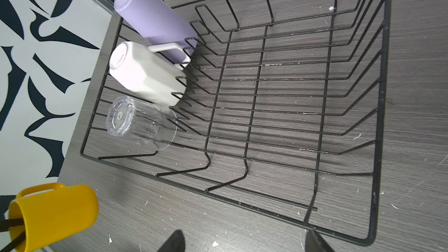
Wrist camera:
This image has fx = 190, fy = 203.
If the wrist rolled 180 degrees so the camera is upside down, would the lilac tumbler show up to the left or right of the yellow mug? left
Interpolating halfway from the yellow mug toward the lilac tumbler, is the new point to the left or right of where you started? right
